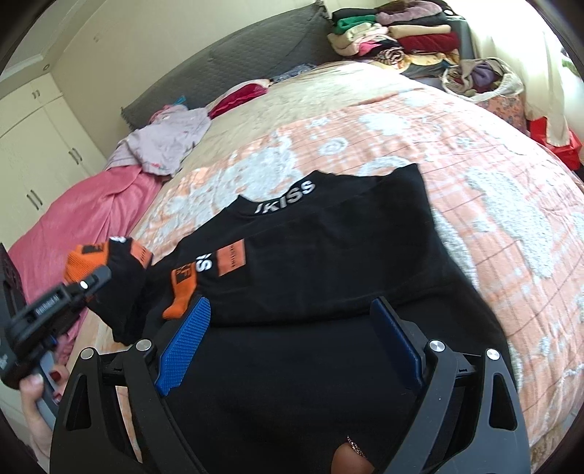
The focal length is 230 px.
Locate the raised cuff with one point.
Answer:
[81,261]

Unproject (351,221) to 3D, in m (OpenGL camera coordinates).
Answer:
(0.070, 0.020, -0.252)

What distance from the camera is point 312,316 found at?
0.194 meters

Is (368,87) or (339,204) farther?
(368,87)

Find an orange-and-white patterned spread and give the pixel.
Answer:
[492, 153]

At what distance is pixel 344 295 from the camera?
7.83 inches

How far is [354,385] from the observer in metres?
0.138

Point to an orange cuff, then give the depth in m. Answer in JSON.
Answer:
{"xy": [181, 291], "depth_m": 0.277}

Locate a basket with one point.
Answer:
[478,78]

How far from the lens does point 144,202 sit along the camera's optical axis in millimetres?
680

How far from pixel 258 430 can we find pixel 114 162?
3.300 feet

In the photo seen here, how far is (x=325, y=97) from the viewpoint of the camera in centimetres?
67.4

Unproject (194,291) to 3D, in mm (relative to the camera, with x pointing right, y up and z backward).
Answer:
(-124, -68, -266)

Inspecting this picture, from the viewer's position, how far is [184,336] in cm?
8.3

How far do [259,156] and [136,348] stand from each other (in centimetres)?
49.2

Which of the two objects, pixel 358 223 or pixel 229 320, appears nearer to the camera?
pixel 229 320

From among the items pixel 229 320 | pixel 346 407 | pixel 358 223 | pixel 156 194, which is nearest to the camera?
pixel 346 407

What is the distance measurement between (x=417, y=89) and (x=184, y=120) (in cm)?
137.6

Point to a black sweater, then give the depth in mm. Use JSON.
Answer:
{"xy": [328, 262], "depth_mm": 232}

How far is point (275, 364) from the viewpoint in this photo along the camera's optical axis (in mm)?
174

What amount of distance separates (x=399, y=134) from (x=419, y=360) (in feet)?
1.312

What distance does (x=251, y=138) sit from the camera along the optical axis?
645mm
